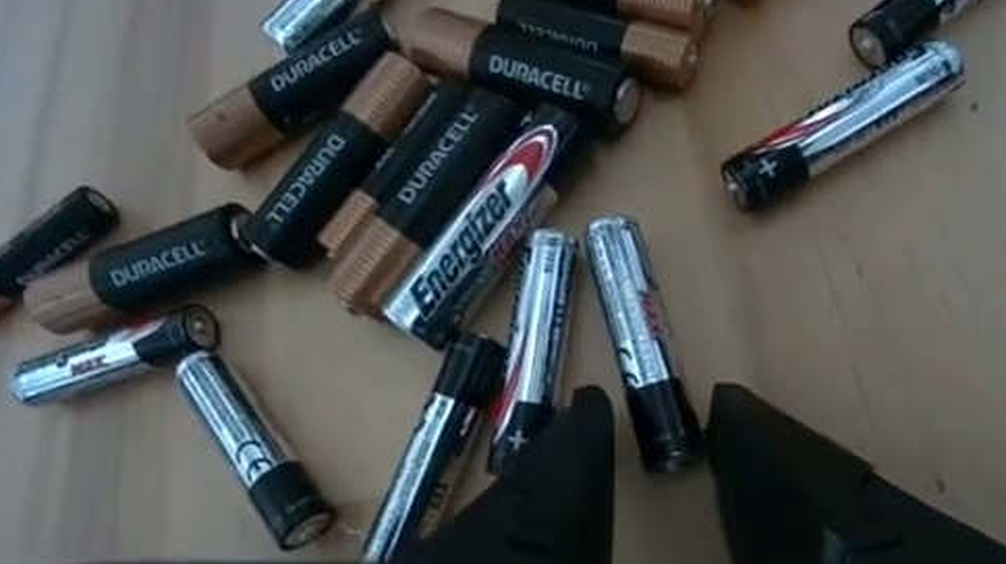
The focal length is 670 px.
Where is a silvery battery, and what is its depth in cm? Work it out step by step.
Pixel: (115, 357)
Edge pixels: (13, 391), (216, 323)
Span in the image = √((216 − 13)² + (391 − 323)²) = 214 px
Actual span ≈ 4.4 cm
Depth = focal length × actual span ÷ span in the image = 670 × 4.4 ÷ 214 = 13.8 cm
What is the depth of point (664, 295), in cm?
11.8
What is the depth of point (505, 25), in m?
0.138
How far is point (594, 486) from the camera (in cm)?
7.7
